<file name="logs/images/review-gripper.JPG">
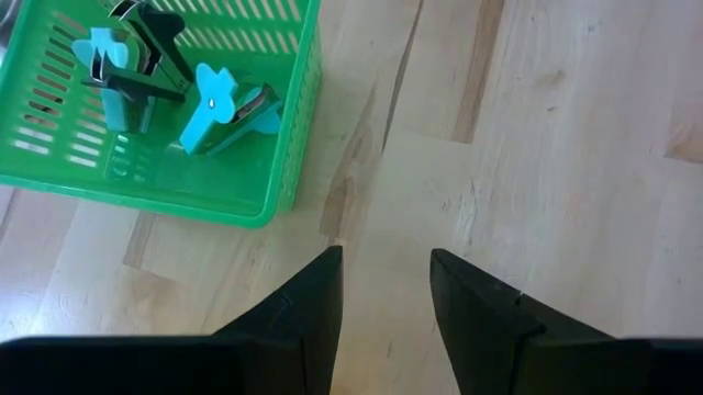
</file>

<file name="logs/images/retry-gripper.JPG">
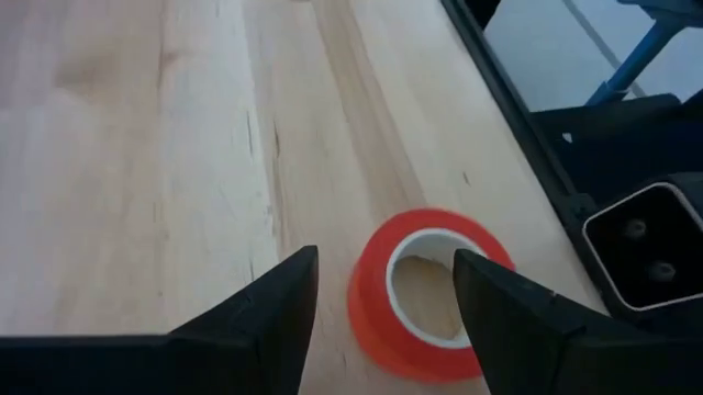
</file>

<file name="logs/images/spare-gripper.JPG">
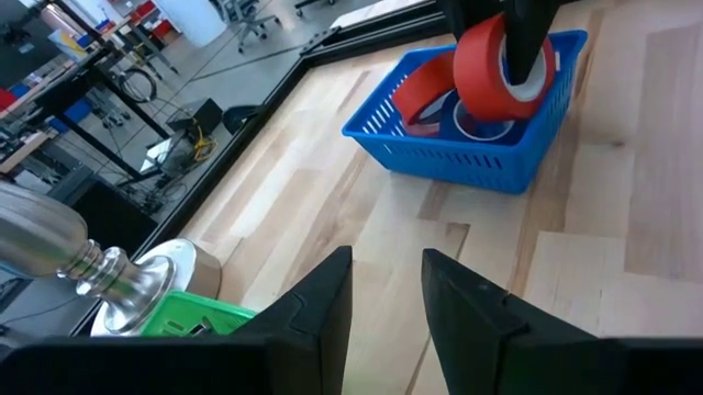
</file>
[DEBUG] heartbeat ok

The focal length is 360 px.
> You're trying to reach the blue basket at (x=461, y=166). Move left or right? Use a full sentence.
Measured against the claw, the blue basket at (x=461, y=166) lies right.
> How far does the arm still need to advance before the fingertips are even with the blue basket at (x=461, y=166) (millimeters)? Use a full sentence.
The forward distance from the fingertips along the gripper's pointing direction to the blue basket at (x=461, y=166) is 142mm.
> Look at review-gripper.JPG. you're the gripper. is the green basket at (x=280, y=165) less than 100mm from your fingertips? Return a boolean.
True
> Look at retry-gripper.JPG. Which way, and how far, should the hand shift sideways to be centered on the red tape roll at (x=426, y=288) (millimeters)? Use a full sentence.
Lining my fingers up with the red tape roll at (x=426, y=288) takes a sideways move of 21mm to the right.
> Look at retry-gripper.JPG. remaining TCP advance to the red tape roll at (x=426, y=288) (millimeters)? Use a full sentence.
Counting only the direction the gripper points, the red tape roll at (x=426, y=288) is ahead of the jaw tips by 35mm.
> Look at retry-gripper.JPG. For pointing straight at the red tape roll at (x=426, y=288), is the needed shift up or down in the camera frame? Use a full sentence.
To aim directly at the red tape roll at (x=426, y=288), the end effector must shift, in its own camera frame, down.
